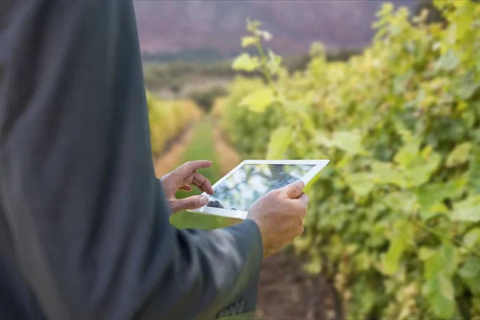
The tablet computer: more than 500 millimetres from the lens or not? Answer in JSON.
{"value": true}

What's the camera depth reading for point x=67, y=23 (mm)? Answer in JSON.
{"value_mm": 859}

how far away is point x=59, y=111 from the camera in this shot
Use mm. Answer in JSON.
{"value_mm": 859}

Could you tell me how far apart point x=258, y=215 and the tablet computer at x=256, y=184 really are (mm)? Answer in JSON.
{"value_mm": 156}

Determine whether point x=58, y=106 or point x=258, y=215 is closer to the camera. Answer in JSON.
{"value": "point x=58, y=106"}

